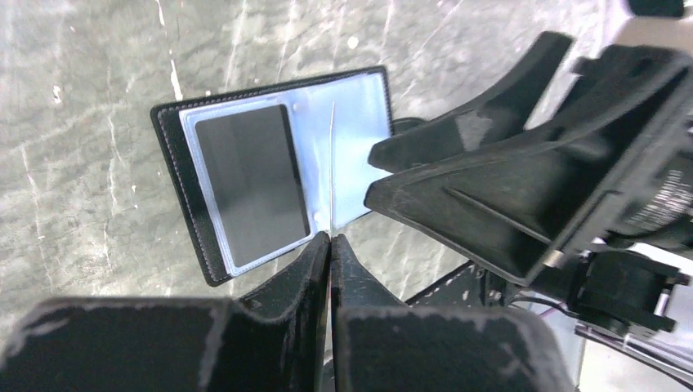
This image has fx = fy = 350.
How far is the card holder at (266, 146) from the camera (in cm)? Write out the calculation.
Actual span ~ 10.1 cm
Edge pixels: (267, 86), (296, 247)
Apparent span = sqrt((296 - 267)**2 + (247 - 86)**2) = 164 px
Depth = focal length * actual span / apparent span = 350 * 10.1 / 164 = 21.6 cm
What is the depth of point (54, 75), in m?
0.15
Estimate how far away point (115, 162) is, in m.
0.17
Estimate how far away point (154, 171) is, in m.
0.18
